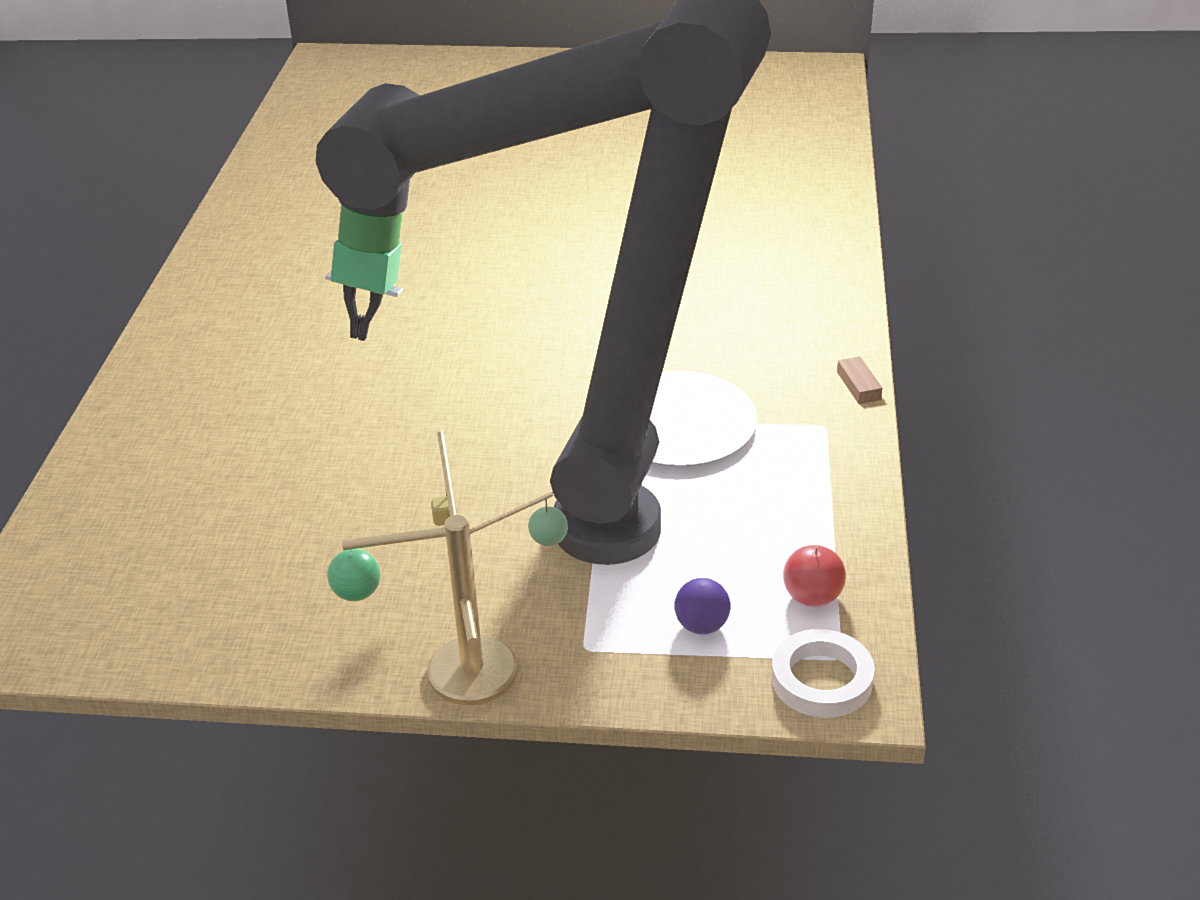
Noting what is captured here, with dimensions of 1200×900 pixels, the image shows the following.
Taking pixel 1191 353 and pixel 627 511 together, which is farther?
pixel 1191 353

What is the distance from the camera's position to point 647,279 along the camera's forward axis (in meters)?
1.658

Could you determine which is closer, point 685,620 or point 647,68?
point 647,68

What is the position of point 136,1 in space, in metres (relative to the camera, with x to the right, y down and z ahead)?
(-1.559, -1.508, 5.169)

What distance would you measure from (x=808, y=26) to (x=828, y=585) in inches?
63.30

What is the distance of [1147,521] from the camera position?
10.461 ft

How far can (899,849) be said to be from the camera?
255.9cm

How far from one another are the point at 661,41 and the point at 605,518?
623 mm

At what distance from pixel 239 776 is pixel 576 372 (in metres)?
1.033

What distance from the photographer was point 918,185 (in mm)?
4326

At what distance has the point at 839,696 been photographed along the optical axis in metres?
1.697

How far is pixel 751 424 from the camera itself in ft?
6.895

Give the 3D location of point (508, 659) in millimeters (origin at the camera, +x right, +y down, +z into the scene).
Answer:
(-105, 241, 1768)

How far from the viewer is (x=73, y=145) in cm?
464.0

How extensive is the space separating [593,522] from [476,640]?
0.334m

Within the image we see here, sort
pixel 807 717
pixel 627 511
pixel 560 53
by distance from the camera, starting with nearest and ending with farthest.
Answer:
pixel 560 53 → pixel 807 717 → pixel 627 511

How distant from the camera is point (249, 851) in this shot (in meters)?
2.586

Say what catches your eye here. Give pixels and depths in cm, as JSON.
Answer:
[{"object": "block", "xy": [859, 380], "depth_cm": 216.7}, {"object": "ball", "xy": [547, 526], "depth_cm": 163.5}]
